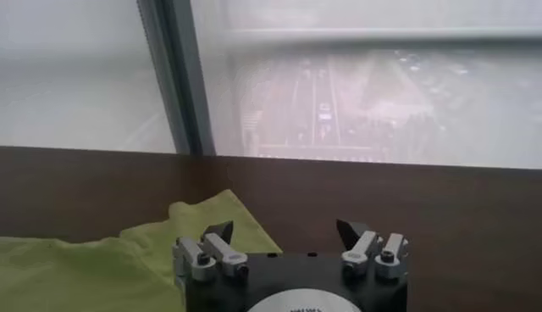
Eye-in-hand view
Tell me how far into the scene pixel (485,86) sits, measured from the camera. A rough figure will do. 58 centimeters
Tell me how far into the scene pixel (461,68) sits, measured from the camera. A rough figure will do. 56 centimeters
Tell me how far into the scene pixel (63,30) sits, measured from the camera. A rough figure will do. 59 centimeters
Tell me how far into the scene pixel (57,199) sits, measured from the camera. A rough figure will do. 42 centimeters
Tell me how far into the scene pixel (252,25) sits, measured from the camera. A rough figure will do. 56 centimeters
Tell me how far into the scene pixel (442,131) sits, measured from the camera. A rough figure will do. 63 centimeters
